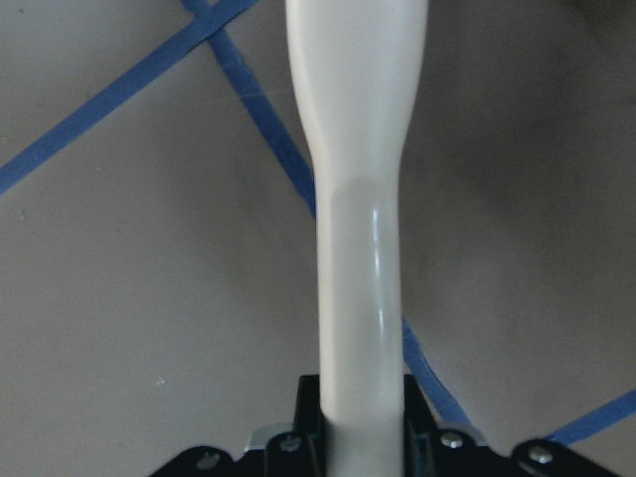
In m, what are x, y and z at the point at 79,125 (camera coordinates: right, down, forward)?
(-0.110, -0.052, 0.211)

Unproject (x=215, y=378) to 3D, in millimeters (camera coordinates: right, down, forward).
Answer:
(-50, 66, 219)

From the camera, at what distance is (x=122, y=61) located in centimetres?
20.5

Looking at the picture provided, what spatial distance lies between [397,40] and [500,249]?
0.11m

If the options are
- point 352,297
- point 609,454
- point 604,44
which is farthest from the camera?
point 609,454

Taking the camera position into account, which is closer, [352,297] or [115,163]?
[352,297]

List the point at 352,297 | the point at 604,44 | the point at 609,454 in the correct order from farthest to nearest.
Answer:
the point at 609,454
the point at 604,44
the point at 352,297

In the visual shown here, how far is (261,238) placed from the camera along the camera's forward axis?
208 millimetres

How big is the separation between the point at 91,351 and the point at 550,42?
9.73 inches

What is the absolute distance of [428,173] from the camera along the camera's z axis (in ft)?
0.65

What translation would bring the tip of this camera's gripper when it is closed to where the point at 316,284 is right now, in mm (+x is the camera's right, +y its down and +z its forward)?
(-14, -37, 49)

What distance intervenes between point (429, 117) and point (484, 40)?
0.04m

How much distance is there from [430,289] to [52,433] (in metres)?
0.20

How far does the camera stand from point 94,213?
0.21m

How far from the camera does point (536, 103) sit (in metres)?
0.19

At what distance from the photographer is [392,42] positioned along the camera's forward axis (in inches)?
4.67

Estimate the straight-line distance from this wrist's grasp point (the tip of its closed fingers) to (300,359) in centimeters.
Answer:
5.8

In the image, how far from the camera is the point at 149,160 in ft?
0.69

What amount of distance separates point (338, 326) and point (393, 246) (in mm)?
26

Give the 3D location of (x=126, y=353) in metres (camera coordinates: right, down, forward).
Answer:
(-0.094, 0.055, 0.223)

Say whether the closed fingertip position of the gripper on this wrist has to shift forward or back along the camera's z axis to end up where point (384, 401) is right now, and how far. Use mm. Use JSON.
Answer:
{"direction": "back", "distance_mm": 37}

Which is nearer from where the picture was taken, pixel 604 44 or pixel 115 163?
pixel 604 44

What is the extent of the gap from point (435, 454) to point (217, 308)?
0.13 metres

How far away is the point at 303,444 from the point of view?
11.3 centimetres

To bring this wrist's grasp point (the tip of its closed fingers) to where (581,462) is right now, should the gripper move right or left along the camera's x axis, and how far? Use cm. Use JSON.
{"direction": "right", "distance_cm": 4.6}

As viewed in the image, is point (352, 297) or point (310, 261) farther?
point (310, 261)

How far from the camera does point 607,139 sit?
188mm
